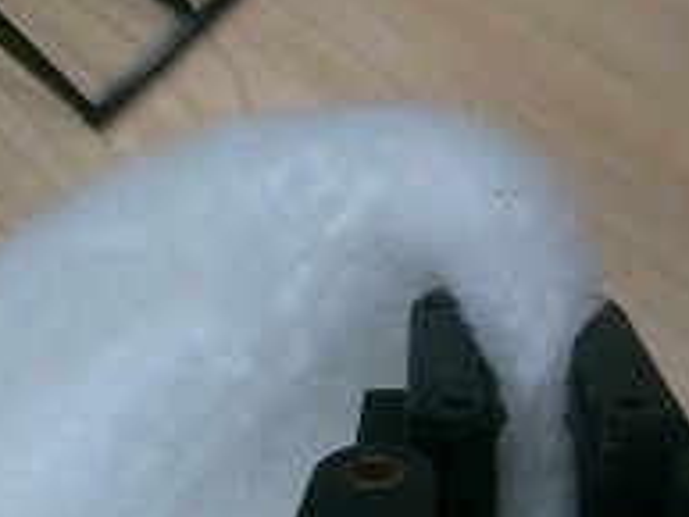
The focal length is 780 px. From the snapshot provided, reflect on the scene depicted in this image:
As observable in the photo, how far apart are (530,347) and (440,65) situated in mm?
97

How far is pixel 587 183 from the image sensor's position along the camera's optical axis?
15.7cm

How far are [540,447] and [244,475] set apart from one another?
67 millimetres

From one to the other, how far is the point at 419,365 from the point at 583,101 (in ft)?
0.325

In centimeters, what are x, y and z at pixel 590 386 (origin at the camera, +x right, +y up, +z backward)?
(2.7, -1.4, -8.1)

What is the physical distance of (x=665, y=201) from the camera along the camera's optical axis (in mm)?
151

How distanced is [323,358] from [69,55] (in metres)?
0.107

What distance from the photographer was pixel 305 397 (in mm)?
142

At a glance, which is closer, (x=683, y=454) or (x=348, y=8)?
(x=683, y=454)

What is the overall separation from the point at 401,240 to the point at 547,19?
0.232ft

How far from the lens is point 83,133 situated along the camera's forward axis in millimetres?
189

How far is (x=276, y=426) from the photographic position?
14.2 cm

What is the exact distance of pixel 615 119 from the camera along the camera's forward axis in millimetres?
161

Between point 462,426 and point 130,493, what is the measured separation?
0.084 metres

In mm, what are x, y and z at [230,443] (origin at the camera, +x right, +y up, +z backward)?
(-20, -34, -142)

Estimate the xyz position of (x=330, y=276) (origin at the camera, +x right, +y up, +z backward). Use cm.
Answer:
(-0.2, -0.4, -14.8)

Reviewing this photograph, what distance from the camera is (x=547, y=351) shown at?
0.094 metres

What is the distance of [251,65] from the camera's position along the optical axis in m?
0.186

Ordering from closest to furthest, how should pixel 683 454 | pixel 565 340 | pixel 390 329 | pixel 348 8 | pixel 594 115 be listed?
pixel 683 454 → pixel 565 340 → pixel 390 329 → pixel 594 115 → pixel 348 8

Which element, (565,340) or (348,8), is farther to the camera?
(348,8)

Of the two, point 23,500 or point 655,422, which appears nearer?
point 655,422

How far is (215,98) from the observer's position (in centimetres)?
18.5

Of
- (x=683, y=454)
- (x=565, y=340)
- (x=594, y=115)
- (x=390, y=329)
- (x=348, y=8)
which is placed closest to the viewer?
(x=683, y=454)
